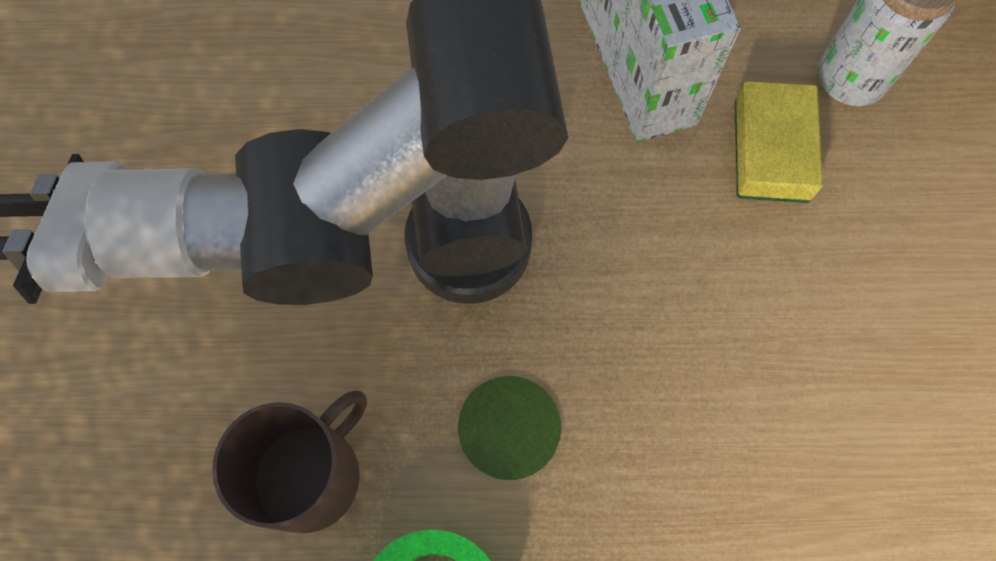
Between the sponge near (777, 142) and the point at (353, 236), the nearer to the camera turns out to be the point at (353, 236).
Measured from the camera, the farther of the mug near (289, 465) and the point at (258, 155) is the mug near (289, 465).
The camera sees the coaster near (509, 428) at a depth of 72.2 cm.
When the point at (89, 224) and the point at (792, 482) are compared by camera distance, the farther is the point at (792, 482).
A straight line from the sponge near (777, 142) to the coaster near (509, 428) would be 35.4 cm long.
The distance between the lens and the point at (789, 527) is 70.0 cm.
